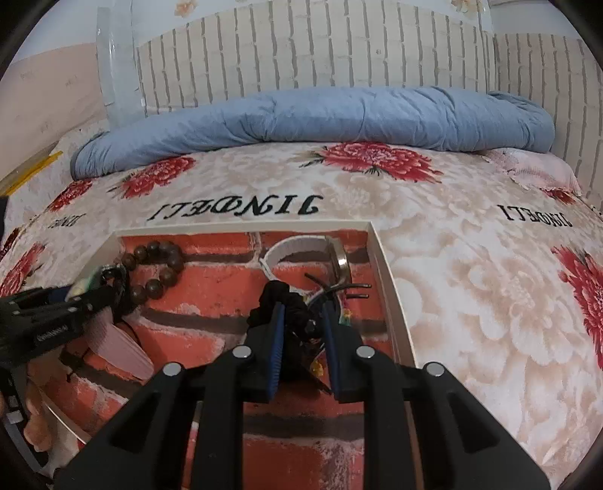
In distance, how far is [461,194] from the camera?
0.32 metres

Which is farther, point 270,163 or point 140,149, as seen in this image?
point 140,149

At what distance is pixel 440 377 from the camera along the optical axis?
0.06 meters

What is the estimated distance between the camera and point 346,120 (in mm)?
528

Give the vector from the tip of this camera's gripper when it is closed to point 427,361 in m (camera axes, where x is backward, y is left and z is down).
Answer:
(-0.003, -0.087, 0.043)

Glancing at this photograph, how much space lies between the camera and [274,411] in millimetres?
120

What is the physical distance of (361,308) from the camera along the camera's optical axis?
0.18 metres

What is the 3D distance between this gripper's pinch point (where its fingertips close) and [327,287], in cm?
3.3

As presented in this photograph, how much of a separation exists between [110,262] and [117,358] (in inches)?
6.72

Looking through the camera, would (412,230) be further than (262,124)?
No

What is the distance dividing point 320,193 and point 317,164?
13.9 cm

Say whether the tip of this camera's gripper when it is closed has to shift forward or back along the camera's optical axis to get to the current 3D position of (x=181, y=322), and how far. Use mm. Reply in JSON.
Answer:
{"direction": "forward", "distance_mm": 43}

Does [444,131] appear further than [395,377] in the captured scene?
Yes

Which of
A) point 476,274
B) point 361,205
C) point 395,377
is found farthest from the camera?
point 361,205

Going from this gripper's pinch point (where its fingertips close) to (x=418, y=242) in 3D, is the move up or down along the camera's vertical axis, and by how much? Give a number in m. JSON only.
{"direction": "up", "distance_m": 0.041}

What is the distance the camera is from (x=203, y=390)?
0.06m

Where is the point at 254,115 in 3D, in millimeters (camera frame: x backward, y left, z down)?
(-552, 132, -360)

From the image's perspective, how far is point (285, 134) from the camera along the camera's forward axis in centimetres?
56.6

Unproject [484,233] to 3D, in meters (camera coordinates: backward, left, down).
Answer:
(-0.235, -0.237, -0.018)

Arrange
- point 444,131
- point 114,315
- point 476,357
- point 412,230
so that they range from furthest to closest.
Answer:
1. point 444,131
2. point 412,230
3. point 114,315
4. point 476,357

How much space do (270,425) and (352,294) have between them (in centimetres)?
12.2

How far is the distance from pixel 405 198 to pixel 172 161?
0.61 metres

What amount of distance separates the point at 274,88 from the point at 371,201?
853 millimetres

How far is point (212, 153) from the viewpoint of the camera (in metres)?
0.58

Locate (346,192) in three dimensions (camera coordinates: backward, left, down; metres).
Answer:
(-0.324, -0.064, -0.078)

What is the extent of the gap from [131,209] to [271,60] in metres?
0.84

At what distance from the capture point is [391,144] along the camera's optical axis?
1.803ft
